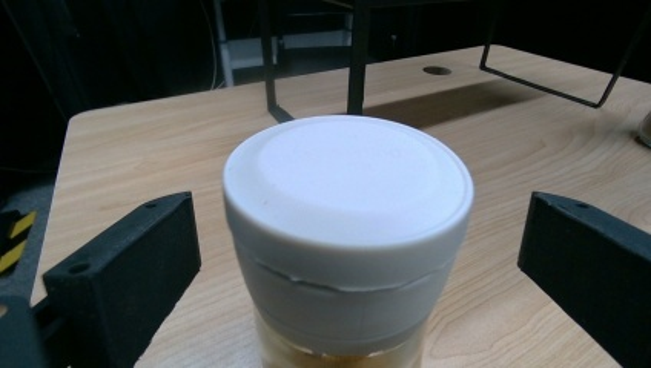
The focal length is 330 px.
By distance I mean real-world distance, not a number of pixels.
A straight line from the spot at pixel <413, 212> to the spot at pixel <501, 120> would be 0.367 m long.
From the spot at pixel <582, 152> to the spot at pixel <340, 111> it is 0.243 m.
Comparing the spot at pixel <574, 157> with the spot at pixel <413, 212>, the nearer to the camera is the spot at pixel <413, 212>.
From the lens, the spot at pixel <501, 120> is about 0.371 m away.
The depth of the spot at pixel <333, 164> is 0.072 m.
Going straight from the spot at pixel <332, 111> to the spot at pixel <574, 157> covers 0.242 m.
